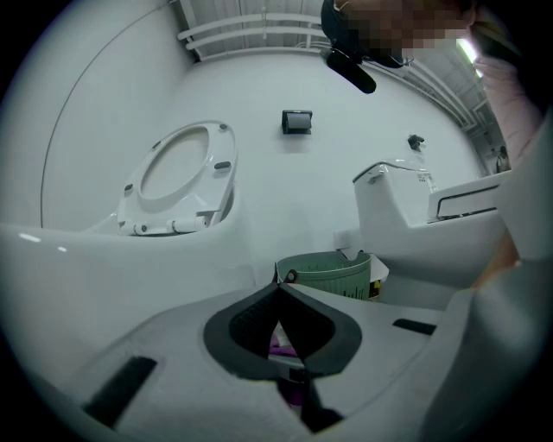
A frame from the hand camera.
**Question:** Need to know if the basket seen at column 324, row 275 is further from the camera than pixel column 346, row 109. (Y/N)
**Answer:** N

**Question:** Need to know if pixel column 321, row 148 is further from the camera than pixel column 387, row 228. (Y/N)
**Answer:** Y

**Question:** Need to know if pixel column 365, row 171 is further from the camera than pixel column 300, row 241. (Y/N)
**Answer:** N

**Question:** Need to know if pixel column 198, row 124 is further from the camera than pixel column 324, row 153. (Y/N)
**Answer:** N

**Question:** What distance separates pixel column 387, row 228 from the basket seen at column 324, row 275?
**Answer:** Around 24.9 centimeters.

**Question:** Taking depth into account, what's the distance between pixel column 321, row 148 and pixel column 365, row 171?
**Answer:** They're about 40.5 centimeters apart.

